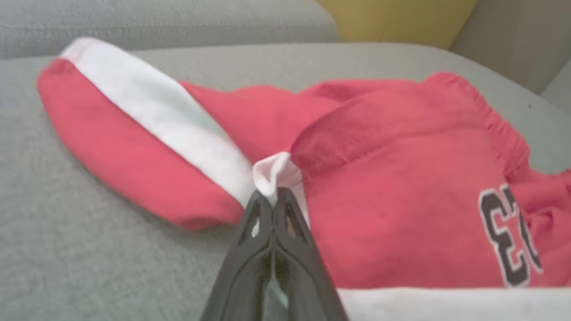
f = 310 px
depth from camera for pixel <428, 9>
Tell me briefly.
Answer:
Seen from the camera, pixel <428, 9> lies at a depth of 0.644 meters.
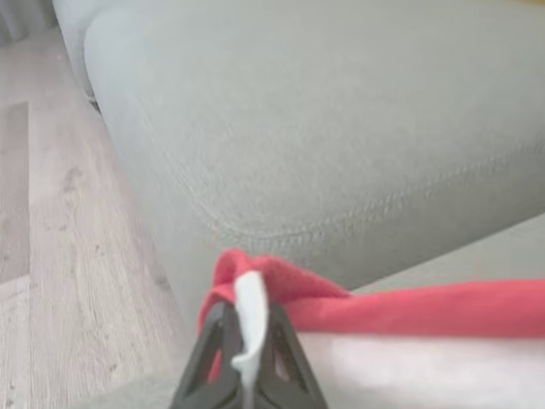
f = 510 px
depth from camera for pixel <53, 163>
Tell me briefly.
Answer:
Seen from the camera, pixel <53, 163> lies at a depth of 1.434 meters.
